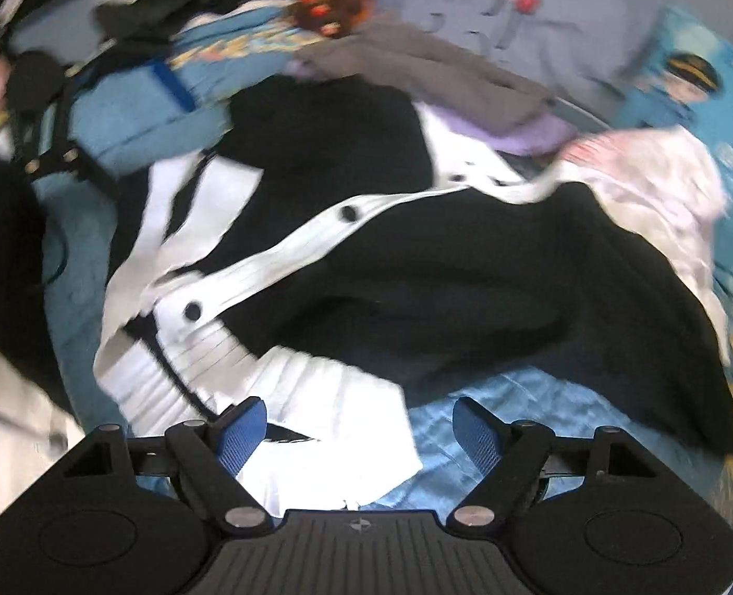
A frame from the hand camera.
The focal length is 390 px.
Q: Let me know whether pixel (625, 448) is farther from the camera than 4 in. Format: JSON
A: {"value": false}
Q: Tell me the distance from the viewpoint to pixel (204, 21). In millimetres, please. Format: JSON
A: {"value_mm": 626}
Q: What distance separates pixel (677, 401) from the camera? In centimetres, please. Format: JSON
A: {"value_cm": 21.0}
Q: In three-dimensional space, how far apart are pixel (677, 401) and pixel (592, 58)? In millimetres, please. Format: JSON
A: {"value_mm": 599}
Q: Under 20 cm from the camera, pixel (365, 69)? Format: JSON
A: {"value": false}
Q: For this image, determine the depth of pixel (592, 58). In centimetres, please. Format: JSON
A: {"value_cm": 49.7}
